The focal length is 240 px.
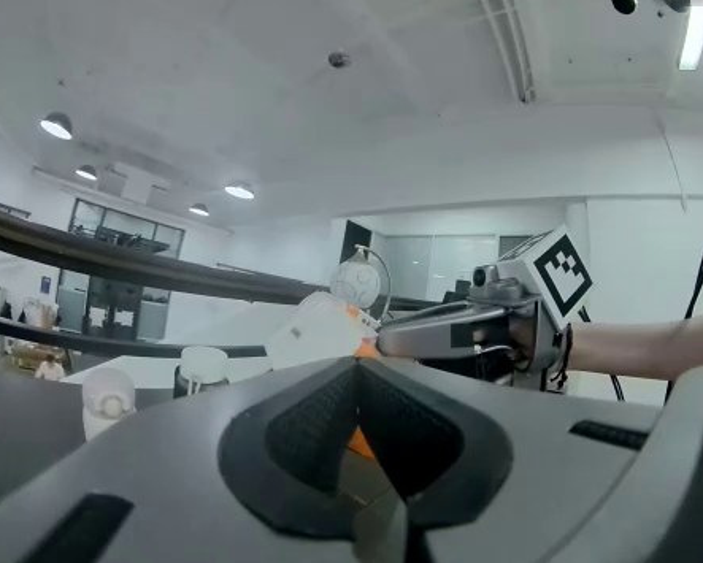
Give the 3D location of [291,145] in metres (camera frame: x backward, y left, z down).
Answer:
(-3.655, 1.071, -2.338)

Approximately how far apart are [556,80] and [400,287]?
4.175m

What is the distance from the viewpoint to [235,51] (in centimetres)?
187.5

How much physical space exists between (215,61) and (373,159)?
255.8cm

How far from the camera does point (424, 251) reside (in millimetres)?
4580

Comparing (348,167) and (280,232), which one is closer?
(348,167)

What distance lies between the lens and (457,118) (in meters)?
2.425

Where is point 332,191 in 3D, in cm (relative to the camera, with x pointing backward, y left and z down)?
(-369.7, 31.9, -146.8)

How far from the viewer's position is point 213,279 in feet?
1.883

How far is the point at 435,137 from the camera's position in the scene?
8.582ft

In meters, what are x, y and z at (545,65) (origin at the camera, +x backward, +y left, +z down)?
(-1.350, -1.929, -2.041)

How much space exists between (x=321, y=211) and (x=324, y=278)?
119.6cm

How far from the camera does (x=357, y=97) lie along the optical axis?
8.383 feet

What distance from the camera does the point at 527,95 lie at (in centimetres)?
175.9

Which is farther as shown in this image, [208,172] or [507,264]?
[208,172]

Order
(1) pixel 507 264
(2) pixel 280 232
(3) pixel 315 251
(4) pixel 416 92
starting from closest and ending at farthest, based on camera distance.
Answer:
(1) pixel 507 264 < (4) pixel 416 92 < (3) pixel 315 251 < (2) pixel 280 232

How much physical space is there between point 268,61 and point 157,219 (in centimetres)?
521.8

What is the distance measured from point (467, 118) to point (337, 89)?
1715 millimetres

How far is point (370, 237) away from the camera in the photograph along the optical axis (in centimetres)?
495.4

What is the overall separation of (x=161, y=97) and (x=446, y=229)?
17.727ft

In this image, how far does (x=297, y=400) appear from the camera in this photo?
7.8cm

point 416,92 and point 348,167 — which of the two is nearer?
point 416,92

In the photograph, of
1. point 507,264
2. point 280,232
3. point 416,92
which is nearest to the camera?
point 507,264
